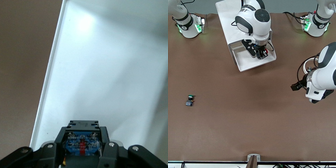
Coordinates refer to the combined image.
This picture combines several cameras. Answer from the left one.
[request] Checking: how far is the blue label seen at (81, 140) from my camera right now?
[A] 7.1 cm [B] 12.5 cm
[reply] B
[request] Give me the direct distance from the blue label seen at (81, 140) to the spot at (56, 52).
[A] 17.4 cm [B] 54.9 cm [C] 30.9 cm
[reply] A
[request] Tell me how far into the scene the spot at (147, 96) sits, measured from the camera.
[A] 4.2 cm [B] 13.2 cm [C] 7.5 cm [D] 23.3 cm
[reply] D
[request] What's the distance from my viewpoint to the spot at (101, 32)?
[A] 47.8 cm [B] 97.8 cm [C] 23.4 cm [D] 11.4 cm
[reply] C
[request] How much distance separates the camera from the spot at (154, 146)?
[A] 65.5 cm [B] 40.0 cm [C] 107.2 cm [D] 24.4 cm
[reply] D
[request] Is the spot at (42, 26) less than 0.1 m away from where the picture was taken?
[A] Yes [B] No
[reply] B
